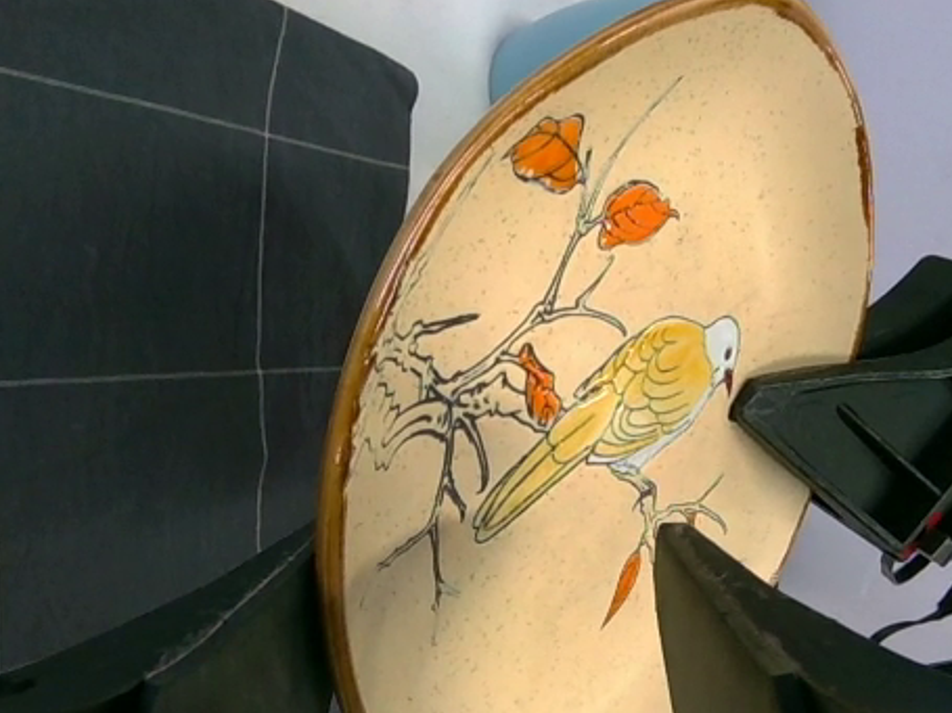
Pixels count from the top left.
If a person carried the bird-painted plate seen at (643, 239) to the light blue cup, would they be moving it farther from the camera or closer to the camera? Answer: farther
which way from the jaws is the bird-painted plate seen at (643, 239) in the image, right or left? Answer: right
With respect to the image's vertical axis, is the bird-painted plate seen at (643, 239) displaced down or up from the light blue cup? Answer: down
